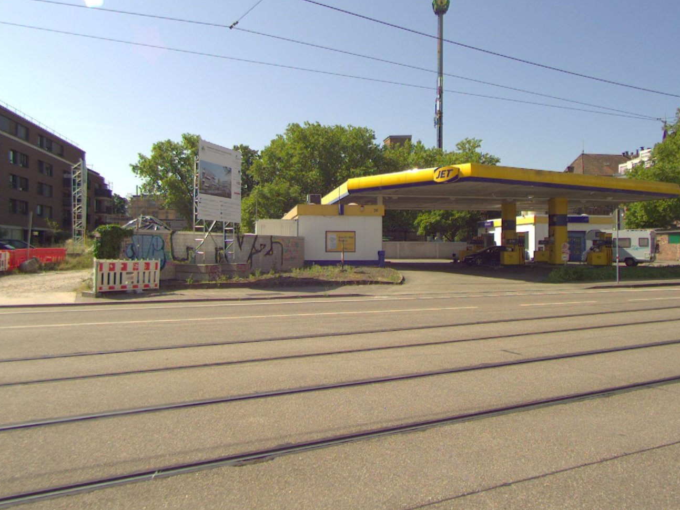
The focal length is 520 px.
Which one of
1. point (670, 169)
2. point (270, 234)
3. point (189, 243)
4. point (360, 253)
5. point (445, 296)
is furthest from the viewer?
point (670, 169)

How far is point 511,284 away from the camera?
2142 centimetres

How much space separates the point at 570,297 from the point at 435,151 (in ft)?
205

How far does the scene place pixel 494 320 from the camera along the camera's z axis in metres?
10.5

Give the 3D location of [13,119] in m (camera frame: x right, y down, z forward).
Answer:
(-40.34, -16.09, 60.85)

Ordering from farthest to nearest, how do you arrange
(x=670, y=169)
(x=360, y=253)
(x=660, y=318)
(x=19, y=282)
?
(x=670, y=169) > (x=360, y=253) > (x=19, y=282) > (x=660, y=318)

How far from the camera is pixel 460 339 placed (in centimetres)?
831

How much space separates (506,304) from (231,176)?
13095mm

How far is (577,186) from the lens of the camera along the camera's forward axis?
3353 centimetres

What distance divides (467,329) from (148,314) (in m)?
6.51

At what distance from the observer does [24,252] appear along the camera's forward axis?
82.9ft

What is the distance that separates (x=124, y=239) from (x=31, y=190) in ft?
193

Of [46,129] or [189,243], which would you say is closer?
[189,243]

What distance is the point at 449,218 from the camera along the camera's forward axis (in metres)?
73.5

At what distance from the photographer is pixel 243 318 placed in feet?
33.5

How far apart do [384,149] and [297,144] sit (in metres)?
12.1

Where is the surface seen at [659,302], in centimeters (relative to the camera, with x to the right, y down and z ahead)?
(826, 118, 1414)

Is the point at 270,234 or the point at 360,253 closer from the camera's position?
the point at 270,234

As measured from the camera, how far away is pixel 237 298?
14896mm

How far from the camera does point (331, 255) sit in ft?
102

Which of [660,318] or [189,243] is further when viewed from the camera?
[189,243]

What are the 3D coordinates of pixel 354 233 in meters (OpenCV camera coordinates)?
(0.86, -1.28, 31.37)

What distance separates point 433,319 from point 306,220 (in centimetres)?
2077
